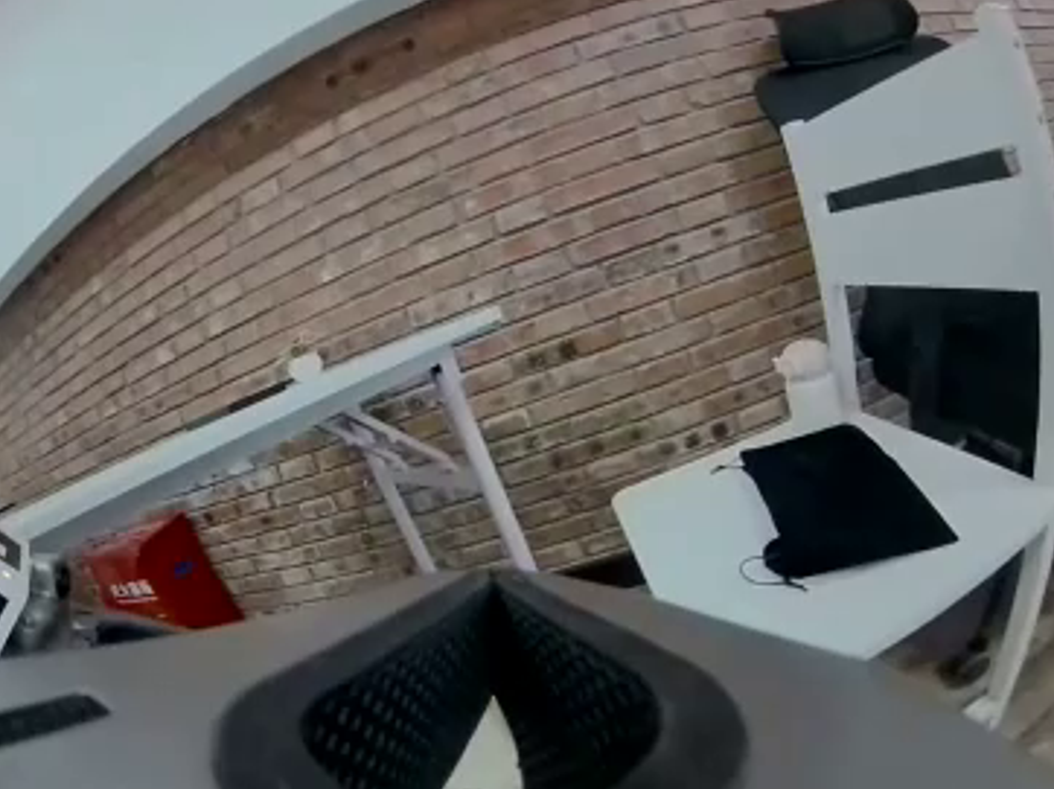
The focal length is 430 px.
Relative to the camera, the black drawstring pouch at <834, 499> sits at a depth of 36.9 centimetres.
